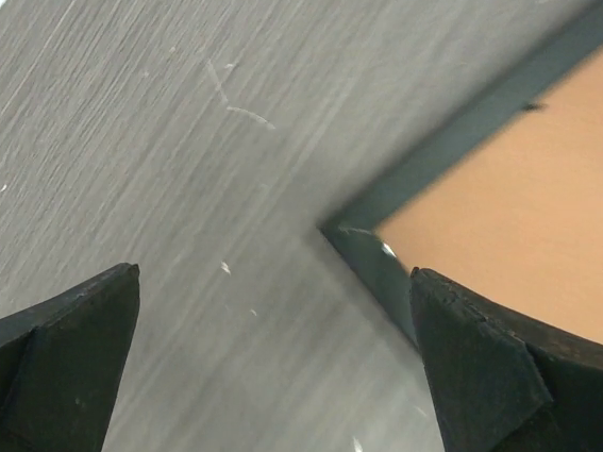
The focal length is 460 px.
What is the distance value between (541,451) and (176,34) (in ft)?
0.814

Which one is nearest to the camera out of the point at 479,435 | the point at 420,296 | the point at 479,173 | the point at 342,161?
the point at 479,435

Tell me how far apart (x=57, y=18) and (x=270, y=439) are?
263 mm

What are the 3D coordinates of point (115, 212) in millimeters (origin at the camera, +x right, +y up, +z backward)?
(-103, 8, -249)

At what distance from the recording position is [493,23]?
0.229 meters

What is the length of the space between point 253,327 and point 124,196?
0.100 m

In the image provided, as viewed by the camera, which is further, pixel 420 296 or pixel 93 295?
pixel 420 296

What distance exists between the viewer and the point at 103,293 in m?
0.117

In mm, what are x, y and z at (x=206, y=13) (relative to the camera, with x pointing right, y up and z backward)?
(-52, 116, -247)

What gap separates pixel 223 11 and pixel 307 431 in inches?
8.87

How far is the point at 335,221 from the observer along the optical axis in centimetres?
22.1

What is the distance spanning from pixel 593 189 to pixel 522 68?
6.3cm

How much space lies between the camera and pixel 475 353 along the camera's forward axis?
10.2cm

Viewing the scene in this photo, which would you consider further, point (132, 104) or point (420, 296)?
point (132, 104)

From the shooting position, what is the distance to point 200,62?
9.69 inches

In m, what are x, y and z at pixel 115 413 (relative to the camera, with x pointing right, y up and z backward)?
(-0.102, -0.102, -0.246)

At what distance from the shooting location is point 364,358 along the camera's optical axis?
23.1cm

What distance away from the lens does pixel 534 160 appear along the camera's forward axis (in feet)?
0.687

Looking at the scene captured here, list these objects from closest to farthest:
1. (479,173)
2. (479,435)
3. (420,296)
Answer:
1. (479,435)
2. (420,296)
3. (479,173)

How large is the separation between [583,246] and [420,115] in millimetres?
94

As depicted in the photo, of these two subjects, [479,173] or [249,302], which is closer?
[479,173]

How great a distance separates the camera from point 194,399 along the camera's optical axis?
241mm

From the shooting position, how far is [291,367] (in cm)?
23.5
